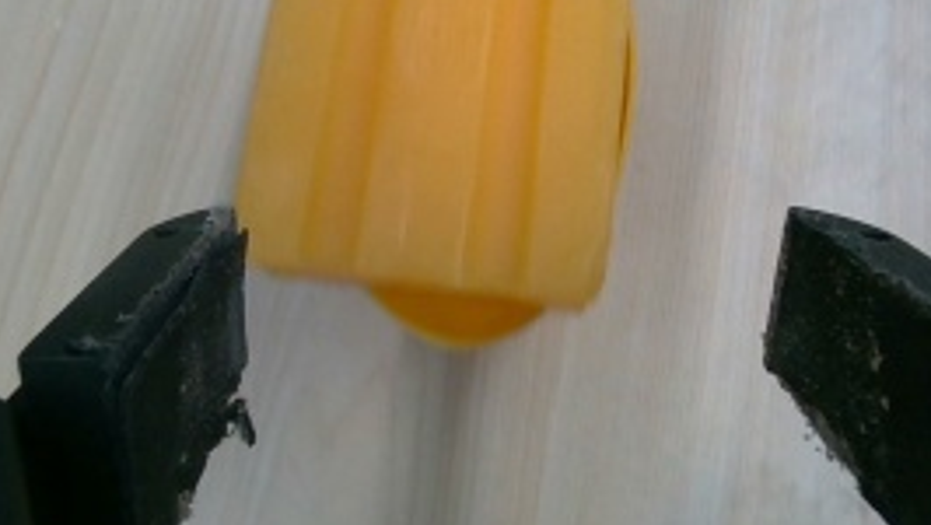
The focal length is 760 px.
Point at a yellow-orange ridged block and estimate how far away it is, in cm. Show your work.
Location: (439, 113)
Endpoints: (269, 23), (627, 65)
Size in the image = sqrt((627 - 269)^2 + (65 - 23)^2) = 360 px
Physical size ≈ 7.1 cm
Distance = focal length * physical size / size in the image = 760 * 7.1 / 360 = 15.0 cm
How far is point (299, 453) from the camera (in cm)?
21.6
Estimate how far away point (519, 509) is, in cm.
20.6
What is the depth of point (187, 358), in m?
0.079
